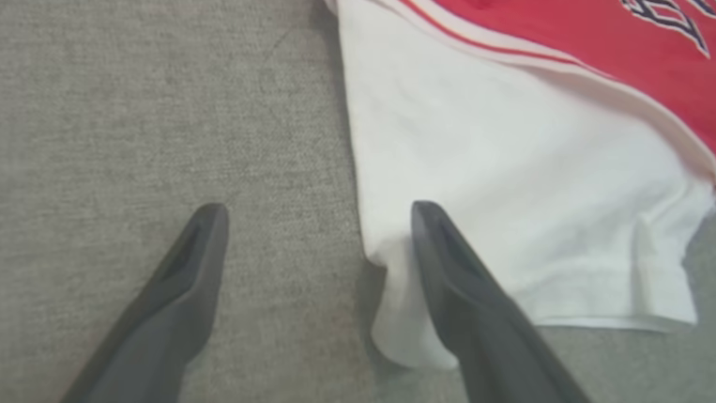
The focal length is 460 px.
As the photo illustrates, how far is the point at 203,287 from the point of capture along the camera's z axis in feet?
0.263

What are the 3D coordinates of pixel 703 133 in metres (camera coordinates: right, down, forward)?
(0.129, -0.025, 0.175)

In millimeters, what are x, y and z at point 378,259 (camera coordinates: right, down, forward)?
(5, 15, 117)

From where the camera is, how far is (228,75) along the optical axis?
0.119 metres

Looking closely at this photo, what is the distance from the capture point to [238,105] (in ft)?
0.385

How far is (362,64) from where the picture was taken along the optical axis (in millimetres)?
127

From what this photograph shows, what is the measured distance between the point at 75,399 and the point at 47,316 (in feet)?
0.116

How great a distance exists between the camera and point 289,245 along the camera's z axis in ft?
0.362

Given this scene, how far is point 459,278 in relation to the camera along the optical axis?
0.272ft

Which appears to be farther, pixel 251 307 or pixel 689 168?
pixel 689 168

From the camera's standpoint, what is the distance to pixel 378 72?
0.424 feet

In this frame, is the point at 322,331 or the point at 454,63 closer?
the point at 322,331

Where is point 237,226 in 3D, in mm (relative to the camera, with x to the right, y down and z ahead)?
(-28, 6, 107)

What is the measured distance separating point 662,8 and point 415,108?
0.555 feet

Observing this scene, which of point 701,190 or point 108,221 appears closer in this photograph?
point 108,221

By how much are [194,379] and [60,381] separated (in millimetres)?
25

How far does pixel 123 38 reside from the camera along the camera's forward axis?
112 millimetres

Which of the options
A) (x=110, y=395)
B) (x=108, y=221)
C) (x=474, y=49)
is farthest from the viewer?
(x=474, y=49)

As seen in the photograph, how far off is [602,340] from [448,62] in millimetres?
95

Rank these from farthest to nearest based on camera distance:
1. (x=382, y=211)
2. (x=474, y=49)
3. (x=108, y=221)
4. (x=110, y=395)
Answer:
1. (x=474, y=49)
2. (x=382, y=211)
3. (x=108, y=221)
4. (x=110, y=395)

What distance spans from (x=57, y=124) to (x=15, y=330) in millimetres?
45

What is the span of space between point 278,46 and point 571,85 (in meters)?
0.097

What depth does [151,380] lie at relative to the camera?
2.57 inches
